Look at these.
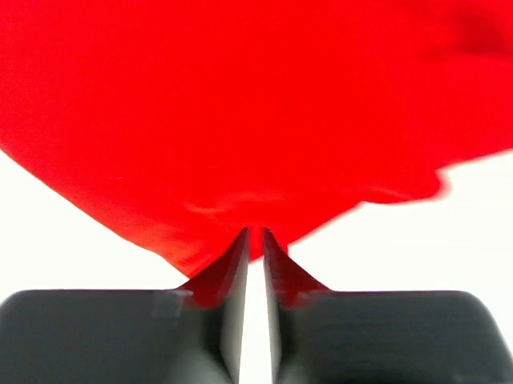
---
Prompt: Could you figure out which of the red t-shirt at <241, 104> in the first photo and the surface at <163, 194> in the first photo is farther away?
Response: The surface at <163, 194> in the first photo

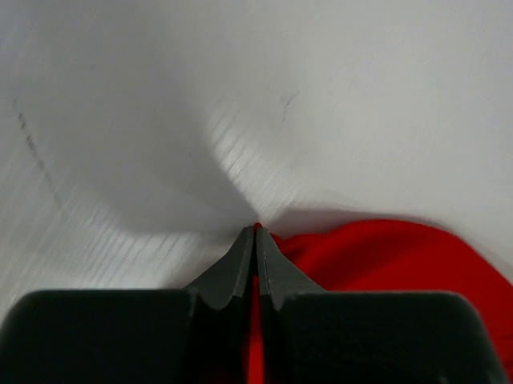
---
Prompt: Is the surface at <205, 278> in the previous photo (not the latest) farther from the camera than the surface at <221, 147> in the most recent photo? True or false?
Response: False

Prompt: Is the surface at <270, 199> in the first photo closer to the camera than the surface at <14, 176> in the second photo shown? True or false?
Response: False

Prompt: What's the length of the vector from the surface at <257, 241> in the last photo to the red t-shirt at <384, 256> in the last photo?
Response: 9.6 cm

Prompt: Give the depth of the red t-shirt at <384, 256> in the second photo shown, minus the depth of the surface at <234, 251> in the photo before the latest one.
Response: 7.2 cm

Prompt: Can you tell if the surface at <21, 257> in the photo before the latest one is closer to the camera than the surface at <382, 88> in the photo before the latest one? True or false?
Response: False

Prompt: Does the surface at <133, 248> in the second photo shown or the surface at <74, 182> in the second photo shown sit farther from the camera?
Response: The surface at <133, 248> in the second photo shown

